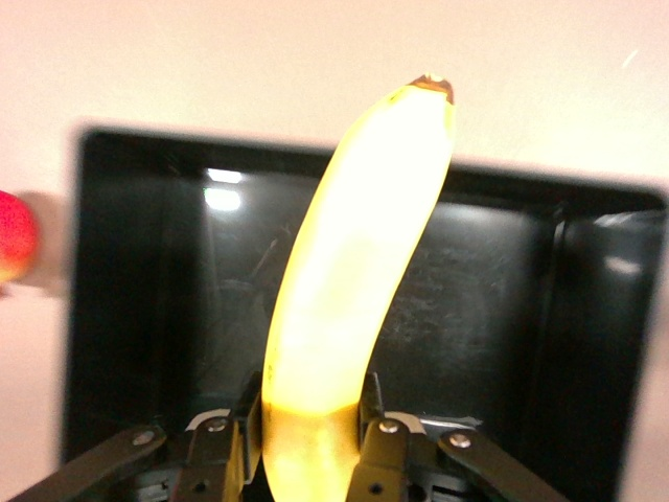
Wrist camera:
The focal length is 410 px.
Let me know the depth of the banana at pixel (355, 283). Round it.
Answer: 5 in.
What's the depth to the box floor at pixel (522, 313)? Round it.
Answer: 12 in.
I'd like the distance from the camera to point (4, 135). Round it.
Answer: 13 in.
